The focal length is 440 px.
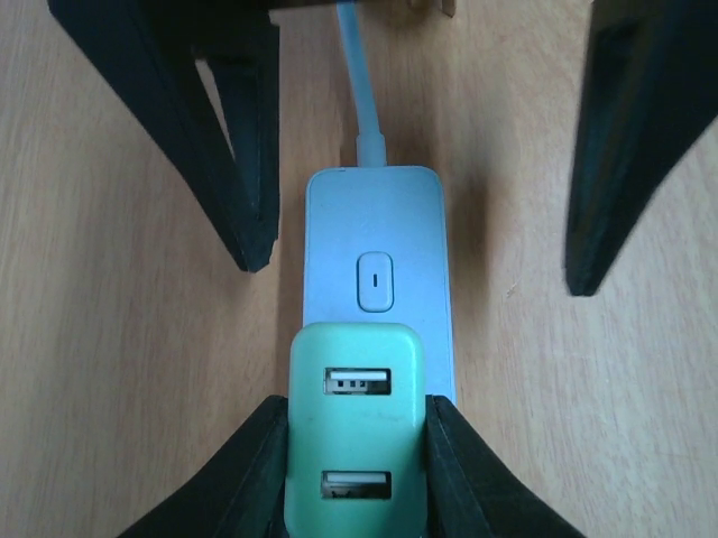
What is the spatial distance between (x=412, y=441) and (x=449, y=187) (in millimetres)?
109

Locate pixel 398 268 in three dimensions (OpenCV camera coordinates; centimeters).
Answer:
(1.3, 0.1, 13.1)

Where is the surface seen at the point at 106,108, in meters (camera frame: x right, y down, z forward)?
(-0.108, -0.068, 0.189)

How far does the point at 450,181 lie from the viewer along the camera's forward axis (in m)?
0.17

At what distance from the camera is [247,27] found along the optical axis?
0.12 m

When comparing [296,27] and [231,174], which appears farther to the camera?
[296,27]

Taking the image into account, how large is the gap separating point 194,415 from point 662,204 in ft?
0.60

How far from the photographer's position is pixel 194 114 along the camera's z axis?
0.10 meters

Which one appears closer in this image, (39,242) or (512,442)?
(512,442)

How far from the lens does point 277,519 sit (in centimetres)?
8.5

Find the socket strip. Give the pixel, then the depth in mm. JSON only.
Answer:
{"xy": [376, 214], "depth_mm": 136}

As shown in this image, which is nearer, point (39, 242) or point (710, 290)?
point (710, 290)

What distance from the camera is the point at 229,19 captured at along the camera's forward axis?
112mm

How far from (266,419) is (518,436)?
0.325 feet

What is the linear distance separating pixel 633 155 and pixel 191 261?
0.479ft

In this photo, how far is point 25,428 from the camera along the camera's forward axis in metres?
0.16

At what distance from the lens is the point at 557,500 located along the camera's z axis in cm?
13.9

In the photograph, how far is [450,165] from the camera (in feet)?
0.55
